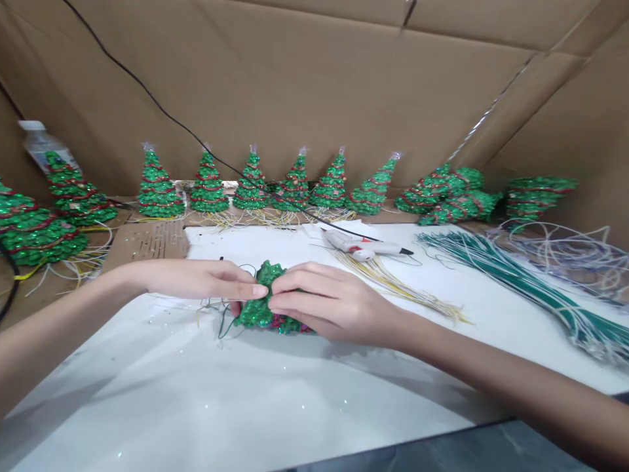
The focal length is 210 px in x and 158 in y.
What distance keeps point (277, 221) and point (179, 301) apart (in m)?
0.295

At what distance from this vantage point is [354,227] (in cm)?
52.3

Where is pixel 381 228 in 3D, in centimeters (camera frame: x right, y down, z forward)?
(15.3, -2.6, 56.1)

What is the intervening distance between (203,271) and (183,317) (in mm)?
136

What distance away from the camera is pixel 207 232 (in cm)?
39.4

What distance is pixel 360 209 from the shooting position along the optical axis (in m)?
0.589

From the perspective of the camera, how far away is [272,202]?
0.556 meters

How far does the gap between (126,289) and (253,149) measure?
0.440 m

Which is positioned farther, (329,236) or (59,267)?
(329,236)

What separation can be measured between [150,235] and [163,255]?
0.074 meters

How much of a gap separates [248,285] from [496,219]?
79.6cm

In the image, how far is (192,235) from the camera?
1.231 ft

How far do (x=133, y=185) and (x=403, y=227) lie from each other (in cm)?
69.9

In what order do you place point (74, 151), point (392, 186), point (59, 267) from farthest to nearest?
point (392, 186) → point (74, 151) → point (59, 267)

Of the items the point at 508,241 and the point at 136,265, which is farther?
the point at 508,241

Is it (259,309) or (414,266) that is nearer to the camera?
(259,309)

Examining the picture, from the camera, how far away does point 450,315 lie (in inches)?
13.55

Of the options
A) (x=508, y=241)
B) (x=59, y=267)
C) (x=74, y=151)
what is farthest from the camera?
(x=508, y=241)

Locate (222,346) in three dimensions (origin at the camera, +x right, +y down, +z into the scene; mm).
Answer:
(-103, 166, 216)

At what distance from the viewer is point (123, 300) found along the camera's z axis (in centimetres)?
13.2

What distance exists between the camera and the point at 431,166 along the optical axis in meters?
0.735

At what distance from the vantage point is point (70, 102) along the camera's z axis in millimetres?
285

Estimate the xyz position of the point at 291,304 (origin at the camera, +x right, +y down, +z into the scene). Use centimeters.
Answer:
(-1.8, 7.1, 16.4)
